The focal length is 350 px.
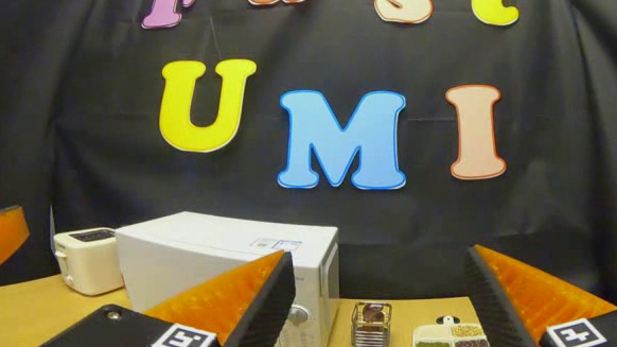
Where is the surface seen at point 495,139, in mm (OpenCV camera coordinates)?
(511, -92, 833)

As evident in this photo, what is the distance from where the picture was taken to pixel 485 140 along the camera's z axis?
83.8 cm

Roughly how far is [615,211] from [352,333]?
27.37 inches

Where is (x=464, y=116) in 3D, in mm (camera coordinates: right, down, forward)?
(427, -170, 851)

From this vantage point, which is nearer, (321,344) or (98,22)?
(321,344)

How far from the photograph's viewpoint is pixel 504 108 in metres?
0.830

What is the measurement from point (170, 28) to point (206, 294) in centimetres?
116.3

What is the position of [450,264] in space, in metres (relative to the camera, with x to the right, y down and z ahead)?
(0.364, 0.295, 0.842)

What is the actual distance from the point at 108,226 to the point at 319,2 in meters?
1.106

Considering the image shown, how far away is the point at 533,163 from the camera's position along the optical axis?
803 millimetres

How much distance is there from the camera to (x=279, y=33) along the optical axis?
0.950 metres

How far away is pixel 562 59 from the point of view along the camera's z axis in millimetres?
752

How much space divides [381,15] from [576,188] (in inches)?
32.43

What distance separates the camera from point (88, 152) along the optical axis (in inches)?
41.29

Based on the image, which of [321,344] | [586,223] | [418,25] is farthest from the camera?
[418,25]

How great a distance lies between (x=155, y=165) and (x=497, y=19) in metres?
1.194

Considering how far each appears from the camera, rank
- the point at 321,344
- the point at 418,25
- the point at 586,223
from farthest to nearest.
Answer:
the point at 418,25 → the point at 586,223 → the point at 321,344

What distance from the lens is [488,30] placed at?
842 mm

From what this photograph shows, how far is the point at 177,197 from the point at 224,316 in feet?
3.137

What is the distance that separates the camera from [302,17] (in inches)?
37.11

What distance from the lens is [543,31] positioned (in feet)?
2.601

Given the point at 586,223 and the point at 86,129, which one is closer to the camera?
the point at 586,223
